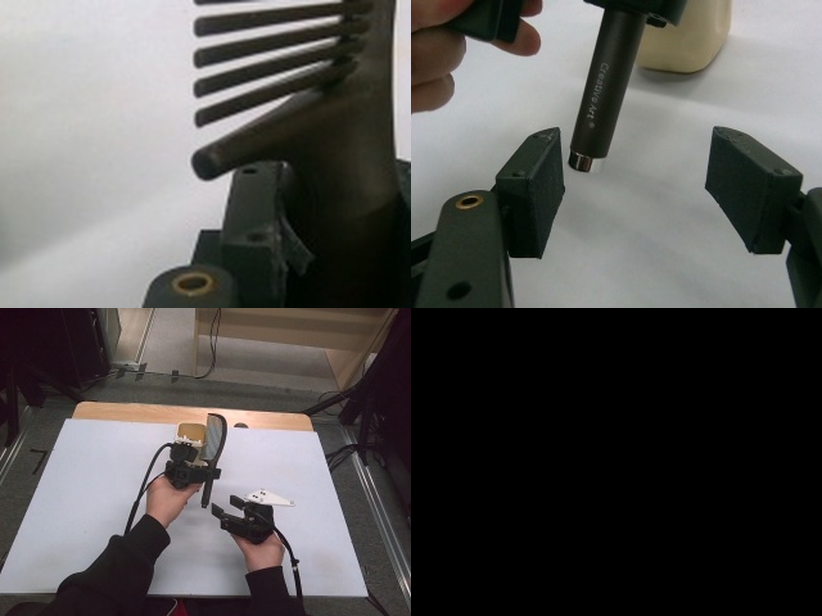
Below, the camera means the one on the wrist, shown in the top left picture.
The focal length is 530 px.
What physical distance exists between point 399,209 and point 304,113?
2.5cm

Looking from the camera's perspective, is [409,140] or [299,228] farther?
[409,140]

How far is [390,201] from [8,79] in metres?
0.183

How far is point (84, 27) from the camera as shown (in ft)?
0.839

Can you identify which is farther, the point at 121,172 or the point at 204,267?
the point at 121,172

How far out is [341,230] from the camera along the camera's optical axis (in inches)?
3.35

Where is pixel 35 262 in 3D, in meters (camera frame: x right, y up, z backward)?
(-0.058, -0.038, -0.191)

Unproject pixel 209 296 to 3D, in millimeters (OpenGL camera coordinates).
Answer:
(1, -19, -70)

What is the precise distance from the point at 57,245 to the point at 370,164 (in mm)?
142

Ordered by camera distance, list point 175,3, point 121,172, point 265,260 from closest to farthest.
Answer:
point 265,260 → point 121,172 → point 175,3

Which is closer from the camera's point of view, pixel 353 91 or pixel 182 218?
pixel 353 91

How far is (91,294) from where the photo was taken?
0.191 metres

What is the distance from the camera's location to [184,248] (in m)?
0.212

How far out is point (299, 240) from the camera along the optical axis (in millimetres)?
88

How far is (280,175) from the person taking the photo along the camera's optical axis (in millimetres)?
97

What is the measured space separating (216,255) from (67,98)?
0.538ft

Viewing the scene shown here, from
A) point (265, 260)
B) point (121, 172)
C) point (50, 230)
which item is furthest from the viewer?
point (121, 172)

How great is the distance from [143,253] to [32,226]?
0.132 ft

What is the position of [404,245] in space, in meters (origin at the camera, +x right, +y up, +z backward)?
(0.033, -0.015, -0.084)

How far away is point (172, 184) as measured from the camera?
0.226 meters

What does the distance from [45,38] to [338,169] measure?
0.193 meters

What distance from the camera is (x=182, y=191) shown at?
22.6 cm

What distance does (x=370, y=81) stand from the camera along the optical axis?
8.2 cm
